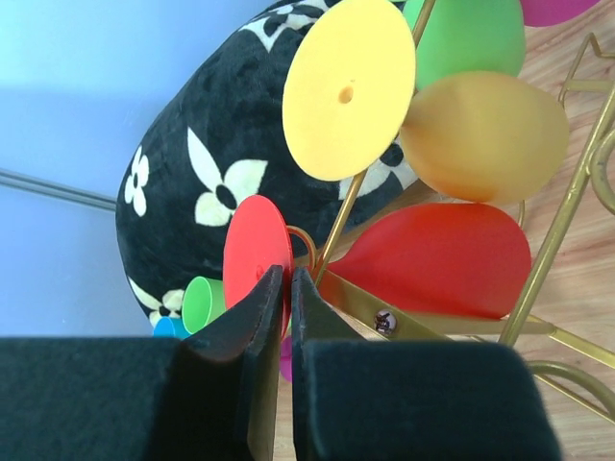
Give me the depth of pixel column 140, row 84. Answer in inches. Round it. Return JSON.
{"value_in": 27}
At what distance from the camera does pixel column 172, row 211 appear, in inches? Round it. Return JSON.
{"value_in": 22}
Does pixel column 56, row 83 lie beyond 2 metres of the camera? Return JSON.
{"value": false}
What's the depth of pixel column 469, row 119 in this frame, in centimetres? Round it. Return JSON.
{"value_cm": 19}
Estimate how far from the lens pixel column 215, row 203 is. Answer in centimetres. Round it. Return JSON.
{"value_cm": 49}
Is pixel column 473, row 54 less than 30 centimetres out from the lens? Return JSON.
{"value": true}
